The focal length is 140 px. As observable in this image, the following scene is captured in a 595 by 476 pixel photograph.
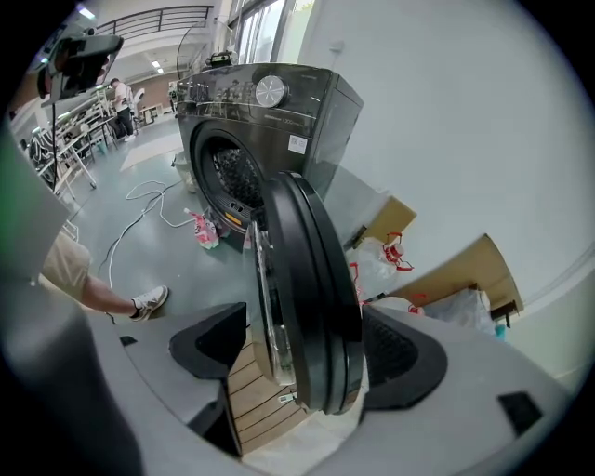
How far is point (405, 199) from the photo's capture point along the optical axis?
0.714 m

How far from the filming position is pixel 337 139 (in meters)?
0.392

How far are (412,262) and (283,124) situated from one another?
1077 mm

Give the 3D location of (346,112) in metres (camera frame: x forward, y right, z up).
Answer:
(0.322, 0.136, 0.363)

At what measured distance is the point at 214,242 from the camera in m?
0.792

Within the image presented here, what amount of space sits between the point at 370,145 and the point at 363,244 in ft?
2.027

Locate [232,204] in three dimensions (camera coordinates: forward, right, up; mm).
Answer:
(617, -317, 148)

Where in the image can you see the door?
(312, 270)

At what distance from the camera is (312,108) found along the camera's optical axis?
0.206 meters

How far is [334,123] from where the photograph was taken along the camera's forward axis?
0.286 metres

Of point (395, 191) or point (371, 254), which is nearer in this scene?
point (371, 254)

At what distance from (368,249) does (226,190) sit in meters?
0.749

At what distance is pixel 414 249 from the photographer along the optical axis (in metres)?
0.780

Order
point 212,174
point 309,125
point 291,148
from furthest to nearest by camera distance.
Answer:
point 212,174, point 291,148, point 309,125

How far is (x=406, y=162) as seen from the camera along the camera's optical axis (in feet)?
2.037

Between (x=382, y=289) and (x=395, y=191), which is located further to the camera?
(x=395, y=191)

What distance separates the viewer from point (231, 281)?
73.3 cm

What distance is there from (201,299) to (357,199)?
1.048 m
